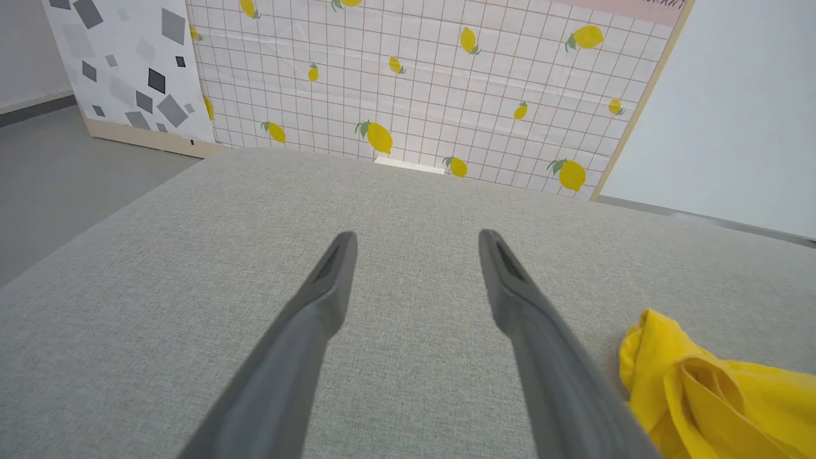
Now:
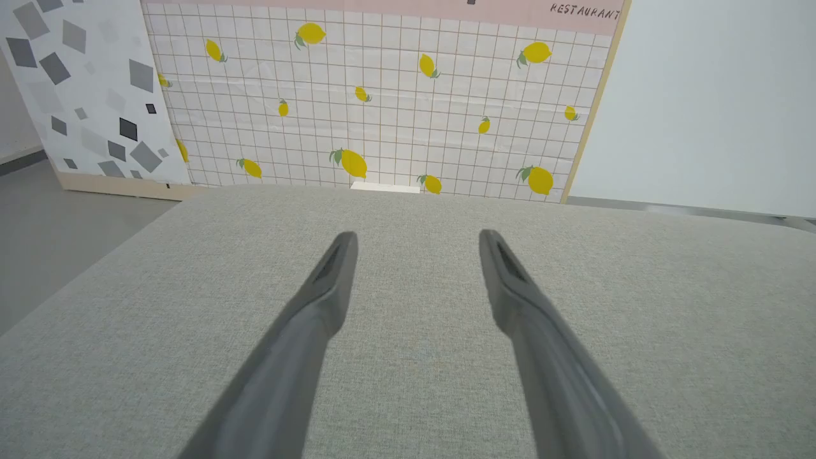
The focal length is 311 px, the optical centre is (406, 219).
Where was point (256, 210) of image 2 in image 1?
[280, 175]
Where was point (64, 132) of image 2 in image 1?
[93, 79]
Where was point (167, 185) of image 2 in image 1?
[191, 141]
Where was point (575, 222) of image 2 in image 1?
[618, 224]
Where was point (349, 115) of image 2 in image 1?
[380, 86]
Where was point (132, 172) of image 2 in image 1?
[158, 125]
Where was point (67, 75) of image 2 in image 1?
[100, 20]
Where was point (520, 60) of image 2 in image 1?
[569, 43]
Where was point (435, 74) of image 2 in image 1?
[475, 50]
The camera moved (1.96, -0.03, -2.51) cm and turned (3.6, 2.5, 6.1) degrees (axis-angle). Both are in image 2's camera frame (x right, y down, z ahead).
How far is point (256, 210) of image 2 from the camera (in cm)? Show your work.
Match in image 1: (280, 175)
Lens distortion: small
Without the rotation = (280, 175) rotated by (-3.6, -2.5, -6.1) degrees = (262, 209)
Shift in x = 262 - 256 = 6 px, too small to triangulate
Depth ~ 41.0 cm
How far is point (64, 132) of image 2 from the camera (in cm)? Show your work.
Match in image 1: (93, 79)
Lens distortion: too large to triangulate
Depth ~ 98.0 cm
